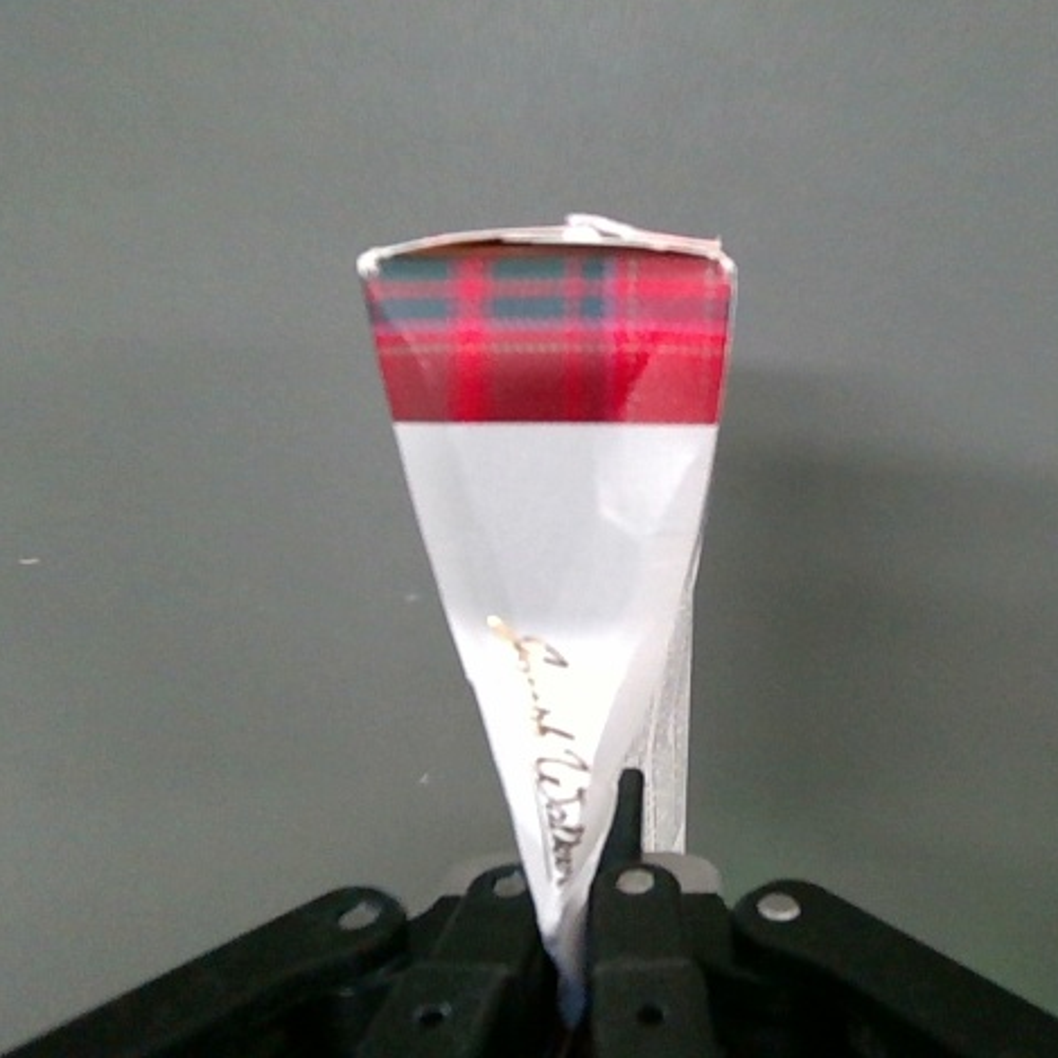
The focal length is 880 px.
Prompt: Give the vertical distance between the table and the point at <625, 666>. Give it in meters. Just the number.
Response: 0.302

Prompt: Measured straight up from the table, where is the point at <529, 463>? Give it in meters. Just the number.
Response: 0.297

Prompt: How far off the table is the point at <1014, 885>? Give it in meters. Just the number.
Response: 0.000

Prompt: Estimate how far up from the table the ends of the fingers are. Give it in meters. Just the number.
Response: 0.270

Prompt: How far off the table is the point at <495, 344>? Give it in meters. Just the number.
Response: 0.295

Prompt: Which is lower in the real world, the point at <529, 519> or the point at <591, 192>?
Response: point at <591, 192>

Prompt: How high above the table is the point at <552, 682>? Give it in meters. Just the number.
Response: 0.304

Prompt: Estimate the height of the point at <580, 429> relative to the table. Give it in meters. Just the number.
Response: 0.296

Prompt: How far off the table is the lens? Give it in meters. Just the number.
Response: 0.405

